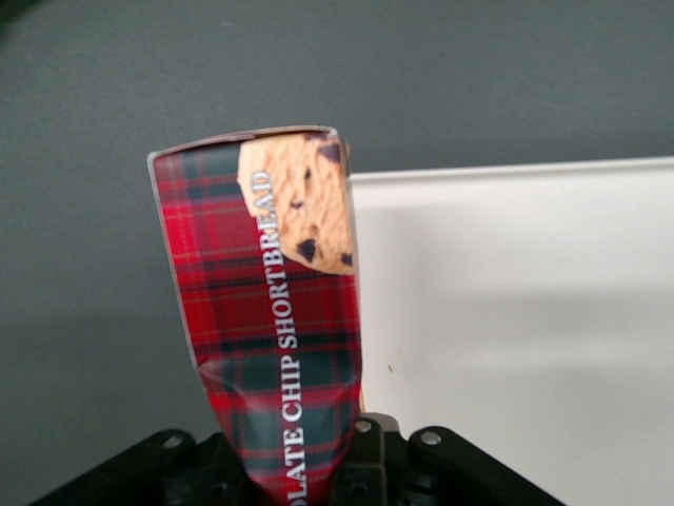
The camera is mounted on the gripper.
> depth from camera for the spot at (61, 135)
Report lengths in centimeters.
27.8 centimeters
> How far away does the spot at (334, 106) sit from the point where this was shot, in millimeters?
268 millimeters
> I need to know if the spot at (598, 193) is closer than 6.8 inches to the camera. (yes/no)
No
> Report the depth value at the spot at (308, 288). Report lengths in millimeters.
105 millimeters
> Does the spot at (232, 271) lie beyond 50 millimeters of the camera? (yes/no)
Yes
